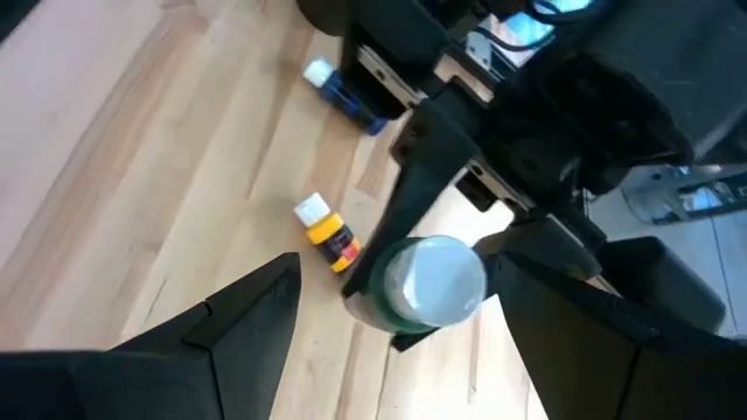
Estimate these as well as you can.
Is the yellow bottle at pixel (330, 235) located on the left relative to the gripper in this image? Yes
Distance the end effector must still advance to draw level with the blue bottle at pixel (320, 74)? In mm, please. Roughly 305 millimeters
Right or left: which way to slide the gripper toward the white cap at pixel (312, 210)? Left
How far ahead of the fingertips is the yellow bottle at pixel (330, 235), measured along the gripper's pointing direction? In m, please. Roughly 0.206 meters
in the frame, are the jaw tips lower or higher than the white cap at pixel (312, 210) Lower
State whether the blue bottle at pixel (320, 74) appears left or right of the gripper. Left
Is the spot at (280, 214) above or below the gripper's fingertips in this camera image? Above
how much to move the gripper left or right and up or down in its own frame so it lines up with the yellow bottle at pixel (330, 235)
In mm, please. Left 47 millimeters and down 84 millimeters
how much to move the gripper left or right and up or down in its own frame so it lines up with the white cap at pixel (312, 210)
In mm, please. Left 63 millimeters and down 64 millimeters
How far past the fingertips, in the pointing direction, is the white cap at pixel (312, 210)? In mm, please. Roughly 214 millimeters
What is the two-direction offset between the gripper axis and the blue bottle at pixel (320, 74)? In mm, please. Left 63 millimeters and up 46 millimeters
